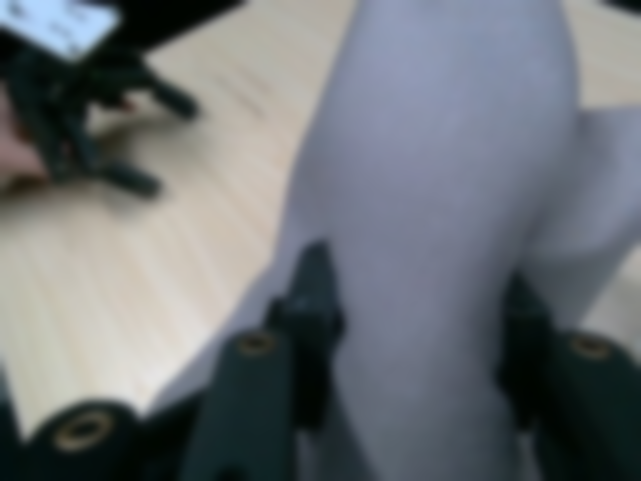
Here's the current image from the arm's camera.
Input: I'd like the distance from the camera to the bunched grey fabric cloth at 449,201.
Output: 7.6 centimeters
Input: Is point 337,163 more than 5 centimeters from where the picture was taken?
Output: Yes
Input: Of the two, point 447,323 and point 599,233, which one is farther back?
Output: Point 599,233
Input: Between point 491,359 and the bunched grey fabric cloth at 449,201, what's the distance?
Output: 2.9 centimeters
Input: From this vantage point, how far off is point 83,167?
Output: 34.5 centimeters
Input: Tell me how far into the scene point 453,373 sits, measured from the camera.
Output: 7.2 centimeters
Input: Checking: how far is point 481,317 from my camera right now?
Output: 7.5 centimeters
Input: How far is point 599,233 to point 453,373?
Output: 5.5 centimeters
